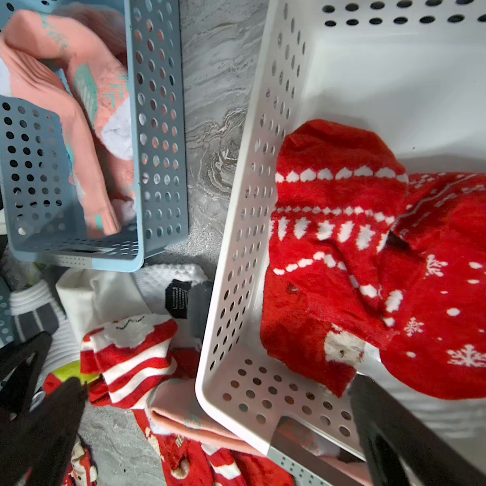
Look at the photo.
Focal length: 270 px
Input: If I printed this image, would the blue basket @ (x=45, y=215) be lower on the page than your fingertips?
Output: No.
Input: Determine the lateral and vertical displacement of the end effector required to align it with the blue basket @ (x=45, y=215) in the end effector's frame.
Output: The alignment correction needed for the blue basket @ (x=45, y=215) in the gripper's frame is 228 mm to the left and 44 mm down.
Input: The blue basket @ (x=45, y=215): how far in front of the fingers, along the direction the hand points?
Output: About 259 mm along the axis.
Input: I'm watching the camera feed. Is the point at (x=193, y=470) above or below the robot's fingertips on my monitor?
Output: In the image, the point at (x=193, y=470) is below the robot's fingertips.
